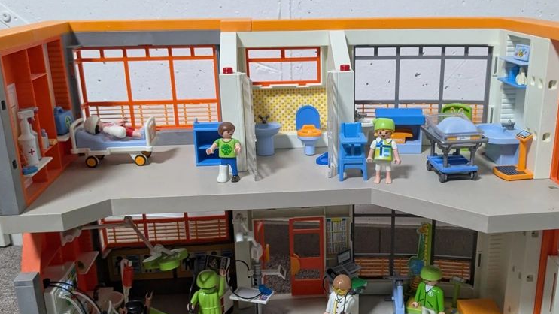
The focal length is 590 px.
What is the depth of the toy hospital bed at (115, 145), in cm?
56.1
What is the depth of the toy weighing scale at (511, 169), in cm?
53.8
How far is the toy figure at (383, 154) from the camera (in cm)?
50.2
